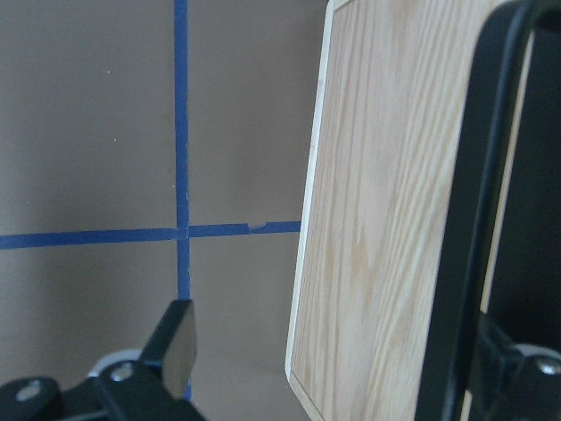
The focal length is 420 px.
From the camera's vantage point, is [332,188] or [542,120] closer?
[542,120]

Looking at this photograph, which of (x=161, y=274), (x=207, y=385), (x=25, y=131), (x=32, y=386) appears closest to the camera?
(x=32, y=386)

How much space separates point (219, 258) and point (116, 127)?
131 millimetres

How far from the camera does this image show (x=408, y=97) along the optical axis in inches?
8.85

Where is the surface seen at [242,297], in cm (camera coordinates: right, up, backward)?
(-3.3, -7.6, -36.5)

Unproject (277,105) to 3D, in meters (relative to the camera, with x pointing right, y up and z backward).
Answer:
(-0.002, 0.087, -0.346)

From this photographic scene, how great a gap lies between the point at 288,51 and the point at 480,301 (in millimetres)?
276

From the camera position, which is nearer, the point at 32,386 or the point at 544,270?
the point at 32,386

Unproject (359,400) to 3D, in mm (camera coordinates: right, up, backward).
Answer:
(49, -117, -255)

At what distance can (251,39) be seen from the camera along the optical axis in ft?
1.084

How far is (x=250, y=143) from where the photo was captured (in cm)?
34.4

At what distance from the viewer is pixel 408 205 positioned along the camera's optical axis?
220mm

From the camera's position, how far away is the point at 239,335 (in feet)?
1.215

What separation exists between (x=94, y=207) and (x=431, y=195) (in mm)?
242

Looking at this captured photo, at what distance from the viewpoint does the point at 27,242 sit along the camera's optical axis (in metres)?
0.307

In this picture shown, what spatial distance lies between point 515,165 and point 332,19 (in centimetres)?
24.3

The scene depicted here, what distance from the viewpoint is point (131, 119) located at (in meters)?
0.314

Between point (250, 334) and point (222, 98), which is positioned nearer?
point (222, 98)

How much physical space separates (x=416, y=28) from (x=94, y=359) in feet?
1.082

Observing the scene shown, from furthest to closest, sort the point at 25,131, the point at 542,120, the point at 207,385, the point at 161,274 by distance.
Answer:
the point at 207,385 → the point at 161,274 → the point at 25,131 → the point at 542,120

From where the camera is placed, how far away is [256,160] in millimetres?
348

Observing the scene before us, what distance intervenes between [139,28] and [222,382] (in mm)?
298

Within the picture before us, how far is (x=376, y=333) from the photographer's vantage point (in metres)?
0.242
